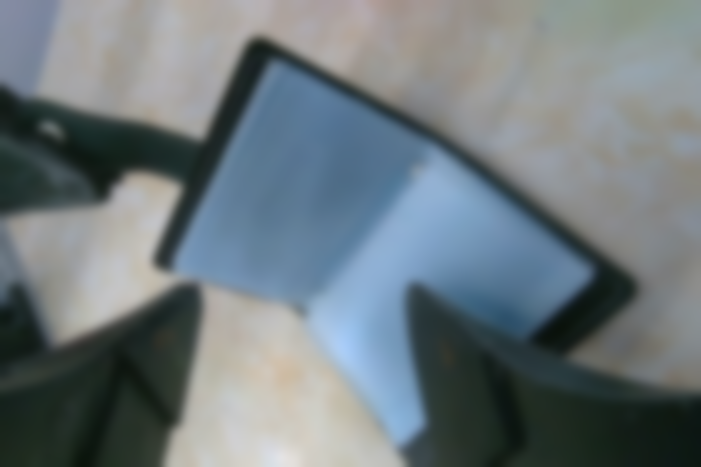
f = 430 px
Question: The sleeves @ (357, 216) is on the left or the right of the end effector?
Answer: Right

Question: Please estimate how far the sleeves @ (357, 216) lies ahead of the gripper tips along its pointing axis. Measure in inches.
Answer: 1.3 in

